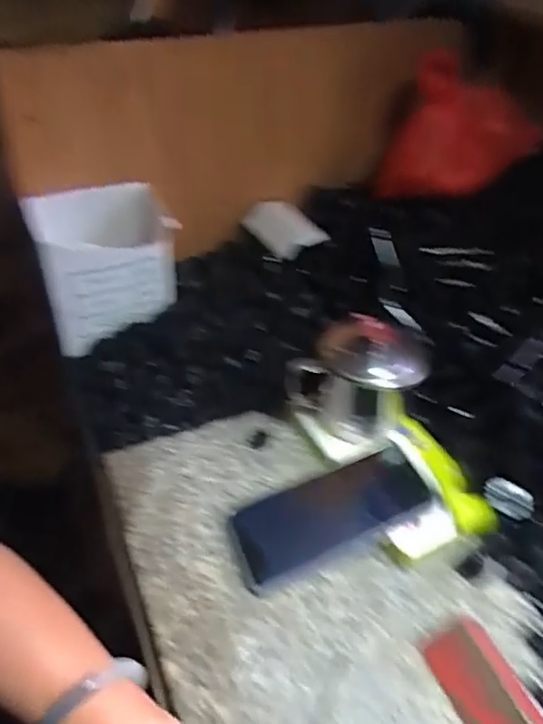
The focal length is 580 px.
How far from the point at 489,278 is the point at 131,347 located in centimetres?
38.1

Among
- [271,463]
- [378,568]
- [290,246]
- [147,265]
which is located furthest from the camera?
[290,246]

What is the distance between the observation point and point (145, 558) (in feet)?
1.440

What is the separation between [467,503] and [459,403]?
0.359 feet

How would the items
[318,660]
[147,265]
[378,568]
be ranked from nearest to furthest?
[318,660], [378,568], [147,265]

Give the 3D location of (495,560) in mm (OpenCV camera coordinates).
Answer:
(173, 153, 447)

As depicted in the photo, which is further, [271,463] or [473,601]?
[271,463]

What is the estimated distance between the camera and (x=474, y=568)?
43.5 cm

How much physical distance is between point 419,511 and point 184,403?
0.780ft

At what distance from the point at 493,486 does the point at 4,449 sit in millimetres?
1145

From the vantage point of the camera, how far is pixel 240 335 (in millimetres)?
561

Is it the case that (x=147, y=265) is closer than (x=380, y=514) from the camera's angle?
No

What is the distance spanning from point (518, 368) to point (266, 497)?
247 millimetres

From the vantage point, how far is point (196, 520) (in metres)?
0.467

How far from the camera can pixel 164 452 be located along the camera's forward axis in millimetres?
520

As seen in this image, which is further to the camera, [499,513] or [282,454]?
[282,454]

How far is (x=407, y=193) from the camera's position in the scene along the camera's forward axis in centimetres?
67.4

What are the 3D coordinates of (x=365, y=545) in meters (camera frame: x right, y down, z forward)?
(0.071, 0.139, 0.436)

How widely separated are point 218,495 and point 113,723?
190 millimetres

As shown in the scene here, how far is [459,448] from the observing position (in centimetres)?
50.9

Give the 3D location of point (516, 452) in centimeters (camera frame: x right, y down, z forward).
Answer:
(20.5, 7.6, 48.4)

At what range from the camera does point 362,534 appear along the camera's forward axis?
0.435 metres

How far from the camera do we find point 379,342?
0.469 metres
